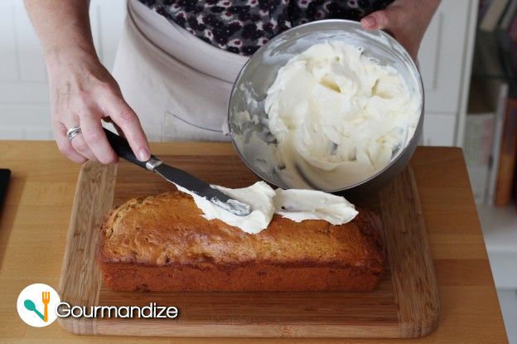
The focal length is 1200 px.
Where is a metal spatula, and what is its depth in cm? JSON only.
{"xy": [177, 176], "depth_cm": 122.3}
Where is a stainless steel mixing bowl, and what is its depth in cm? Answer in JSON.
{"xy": [266, 74], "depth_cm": 133.4}
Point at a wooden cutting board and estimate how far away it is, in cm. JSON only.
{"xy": [253, 310], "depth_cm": 118.7}
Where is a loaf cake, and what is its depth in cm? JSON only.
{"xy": [234, 253], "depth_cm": 118.8}
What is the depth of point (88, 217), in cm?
128.7
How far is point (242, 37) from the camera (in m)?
1.382
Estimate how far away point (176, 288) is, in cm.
120.7
